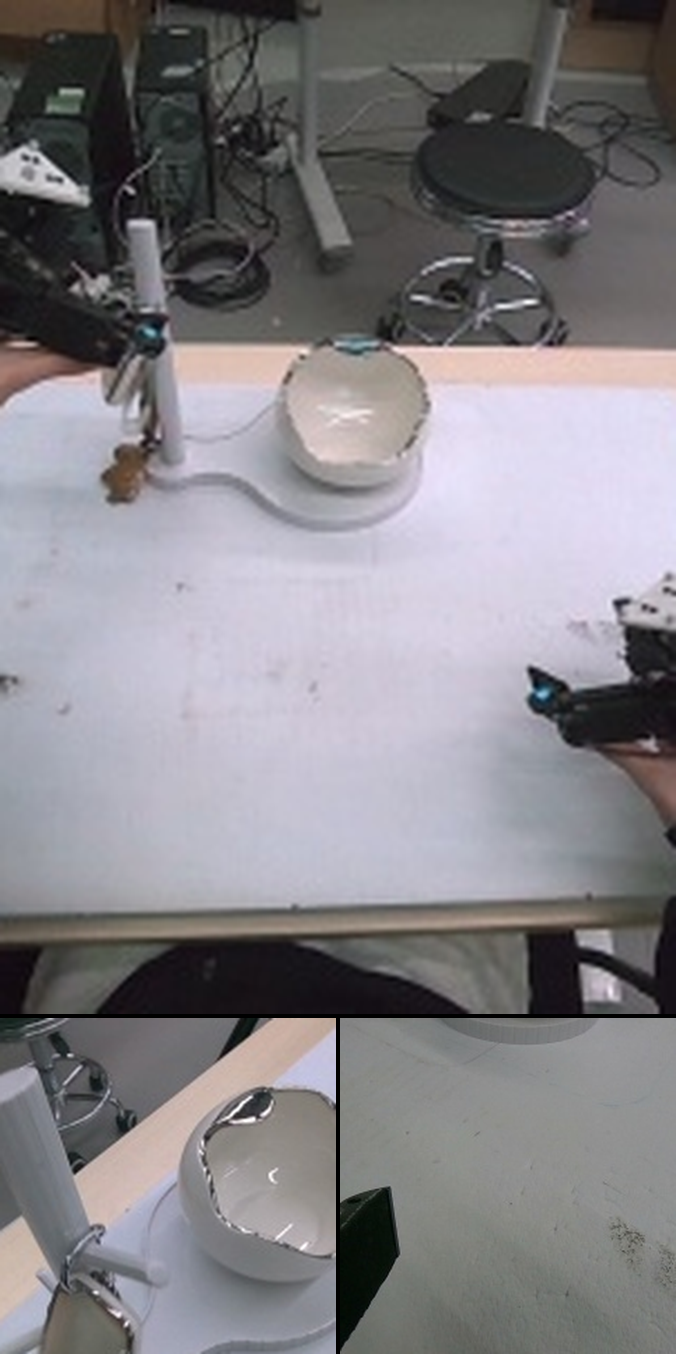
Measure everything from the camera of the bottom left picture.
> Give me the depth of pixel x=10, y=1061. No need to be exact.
1.65 m.
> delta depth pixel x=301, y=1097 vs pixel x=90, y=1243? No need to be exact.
0.18 m.
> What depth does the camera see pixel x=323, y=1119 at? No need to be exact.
0.35 m.
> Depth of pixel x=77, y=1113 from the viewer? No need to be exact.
1.38 m.
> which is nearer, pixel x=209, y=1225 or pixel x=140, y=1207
Pixel x=209, y=1225.
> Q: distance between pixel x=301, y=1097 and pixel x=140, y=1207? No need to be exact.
0.16 m.
